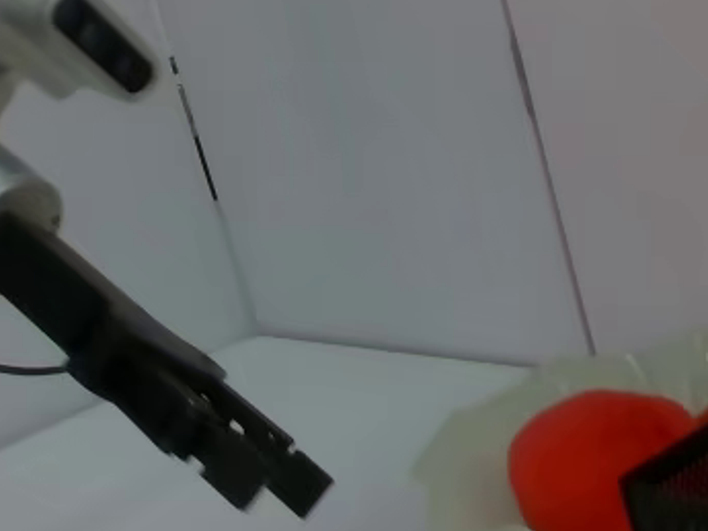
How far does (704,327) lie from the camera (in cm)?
70.5

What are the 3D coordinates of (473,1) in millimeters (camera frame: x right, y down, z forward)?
(71, -160, 756)

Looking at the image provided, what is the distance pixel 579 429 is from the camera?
535 mm

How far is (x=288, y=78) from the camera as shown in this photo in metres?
0.94

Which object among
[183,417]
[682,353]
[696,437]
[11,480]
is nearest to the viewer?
[696,437]

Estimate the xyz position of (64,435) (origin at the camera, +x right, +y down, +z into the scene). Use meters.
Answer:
(-0.229, 0.135, 0.974)

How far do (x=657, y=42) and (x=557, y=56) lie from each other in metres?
0.07

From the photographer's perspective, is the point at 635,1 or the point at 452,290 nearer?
the point at 635,1

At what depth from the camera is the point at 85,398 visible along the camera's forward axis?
1037mm

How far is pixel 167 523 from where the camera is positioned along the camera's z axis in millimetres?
740

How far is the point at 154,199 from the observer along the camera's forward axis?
3.493 feet

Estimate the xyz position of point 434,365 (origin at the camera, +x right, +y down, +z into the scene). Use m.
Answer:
(0.057, 0.072, 0.893)

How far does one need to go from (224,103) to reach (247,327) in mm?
215

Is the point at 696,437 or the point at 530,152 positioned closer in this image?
the point at 696,437

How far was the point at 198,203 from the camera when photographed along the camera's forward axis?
3.570 feet

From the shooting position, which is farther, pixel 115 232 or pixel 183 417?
pixel 115 232

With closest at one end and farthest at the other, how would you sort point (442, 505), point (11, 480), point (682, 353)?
1. point (442, 505)
2. point (682, 353)
3. point (11, 480)

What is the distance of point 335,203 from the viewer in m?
0.95

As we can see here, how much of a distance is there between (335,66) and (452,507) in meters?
0.43

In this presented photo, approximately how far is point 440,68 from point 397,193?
0.379ft

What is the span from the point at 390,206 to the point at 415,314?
8.5cm

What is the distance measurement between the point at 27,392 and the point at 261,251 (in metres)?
0.23

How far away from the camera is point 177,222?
1078 mm
